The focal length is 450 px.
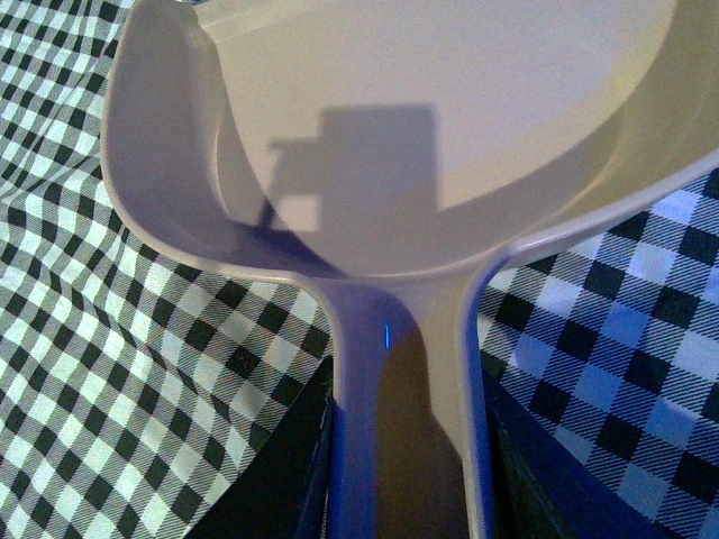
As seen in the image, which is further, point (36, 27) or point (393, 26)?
point (36, 27)

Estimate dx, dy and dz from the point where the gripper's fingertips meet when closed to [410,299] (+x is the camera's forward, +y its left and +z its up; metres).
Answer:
(0.002, -0.003, 0.016)

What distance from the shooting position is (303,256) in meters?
0.175

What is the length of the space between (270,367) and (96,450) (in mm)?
91

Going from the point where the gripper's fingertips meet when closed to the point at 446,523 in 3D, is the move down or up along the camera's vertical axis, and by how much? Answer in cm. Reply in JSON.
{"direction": "down", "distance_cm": 2.3}

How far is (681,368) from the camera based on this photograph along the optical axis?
12.9cm

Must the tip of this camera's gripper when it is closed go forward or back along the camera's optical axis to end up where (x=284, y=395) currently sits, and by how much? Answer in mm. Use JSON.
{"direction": "forward", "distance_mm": 63}

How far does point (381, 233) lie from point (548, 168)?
62 mm

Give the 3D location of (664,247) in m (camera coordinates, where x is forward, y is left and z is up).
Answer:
(0.138, -0.095, 0.009)

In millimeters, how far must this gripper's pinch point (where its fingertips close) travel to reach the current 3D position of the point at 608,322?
78

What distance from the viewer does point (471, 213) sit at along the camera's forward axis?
0.516ft

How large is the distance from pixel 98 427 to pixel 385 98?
18.5 centimetres

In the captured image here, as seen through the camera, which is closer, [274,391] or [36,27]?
[274,391]

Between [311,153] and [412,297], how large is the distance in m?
0.106

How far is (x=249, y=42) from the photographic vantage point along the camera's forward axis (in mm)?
213

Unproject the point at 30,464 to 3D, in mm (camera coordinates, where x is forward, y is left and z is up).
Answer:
(200, 147, -85)

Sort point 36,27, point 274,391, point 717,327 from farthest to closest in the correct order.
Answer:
point 36,27 > point 274,391 > point 717,327

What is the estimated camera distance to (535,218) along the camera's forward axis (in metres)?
0.152

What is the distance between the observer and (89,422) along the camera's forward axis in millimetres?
195

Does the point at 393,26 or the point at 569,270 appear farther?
the point at 393,26

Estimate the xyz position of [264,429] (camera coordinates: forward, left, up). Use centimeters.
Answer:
(16.2, 3.4, -5.6)

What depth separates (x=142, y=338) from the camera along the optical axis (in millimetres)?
190

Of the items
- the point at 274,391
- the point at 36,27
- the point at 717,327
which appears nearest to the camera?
the point at 717,327

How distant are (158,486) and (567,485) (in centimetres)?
16.4

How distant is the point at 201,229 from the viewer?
0.577 feet

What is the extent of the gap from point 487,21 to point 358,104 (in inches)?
2.27

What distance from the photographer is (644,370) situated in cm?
13.2
